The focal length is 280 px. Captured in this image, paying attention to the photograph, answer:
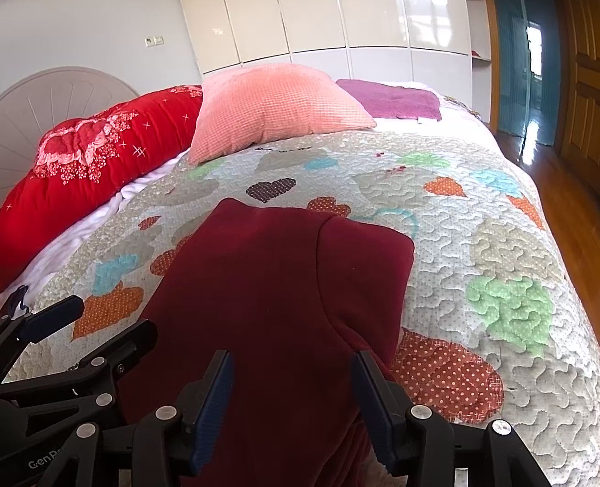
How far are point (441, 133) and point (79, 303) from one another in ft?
2.28

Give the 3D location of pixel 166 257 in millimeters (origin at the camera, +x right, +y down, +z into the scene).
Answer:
(-170, 13, 335)

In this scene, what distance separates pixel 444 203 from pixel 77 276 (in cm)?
54.1

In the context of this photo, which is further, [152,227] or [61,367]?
[152,227]

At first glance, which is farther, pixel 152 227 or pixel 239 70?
pixel 239 70

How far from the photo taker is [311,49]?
1716 mm

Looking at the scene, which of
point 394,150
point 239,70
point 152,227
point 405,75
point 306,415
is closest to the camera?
point 306,415

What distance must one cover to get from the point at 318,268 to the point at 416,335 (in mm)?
95

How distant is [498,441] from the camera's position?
0.156ft

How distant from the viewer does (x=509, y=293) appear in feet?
0.68

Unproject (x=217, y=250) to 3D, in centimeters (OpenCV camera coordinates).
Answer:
(-6.5, 0.4, 21.6)

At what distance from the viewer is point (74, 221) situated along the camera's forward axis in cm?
52.4

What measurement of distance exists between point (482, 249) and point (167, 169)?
71.6cm

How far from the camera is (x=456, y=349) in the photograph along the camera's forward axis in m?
0.18

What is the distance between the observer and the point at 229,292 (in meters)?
0.18

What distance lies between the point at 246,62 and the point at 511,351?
241.1 cm

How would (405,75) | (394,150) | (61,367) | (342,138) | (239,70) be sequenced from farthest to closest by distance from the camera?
(405,75) → (239,70) → (342,138) → (394,150) → (61,367)

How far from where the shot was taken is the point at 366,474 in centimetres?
12.2

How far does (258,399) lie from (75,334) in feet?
0.92

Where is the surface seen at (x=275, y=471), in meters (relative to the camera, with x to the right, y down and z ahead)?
(-0.010, 0.099, 0.094)

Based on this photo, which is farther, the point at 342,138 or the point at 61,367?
the point at 342,138

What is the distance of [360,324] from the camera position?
0.15 m

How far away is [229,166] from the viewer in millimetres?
537
